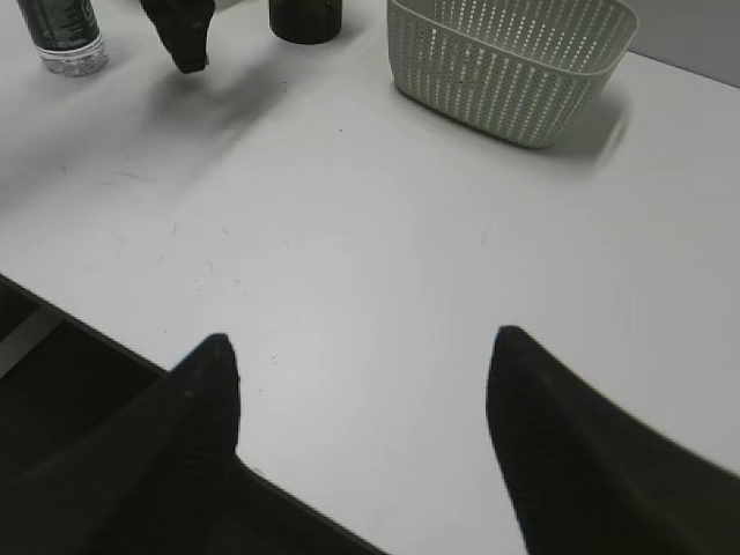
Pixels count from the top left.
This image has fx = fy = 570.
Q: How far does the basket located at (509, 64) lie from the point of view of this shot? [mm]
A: ~454 millimetres
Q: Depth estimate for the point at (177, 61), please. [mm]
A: ~485 millimetres
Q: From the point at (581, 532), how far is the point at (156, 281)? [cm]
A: ~37.0 centimetres
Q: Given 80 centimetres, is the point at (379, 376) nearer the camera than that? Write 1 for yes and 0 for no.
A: 1
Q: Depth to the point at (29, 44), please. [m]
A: ~0.561 metres
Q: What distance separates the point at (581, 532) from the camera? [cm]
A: ~7.8 centimetres
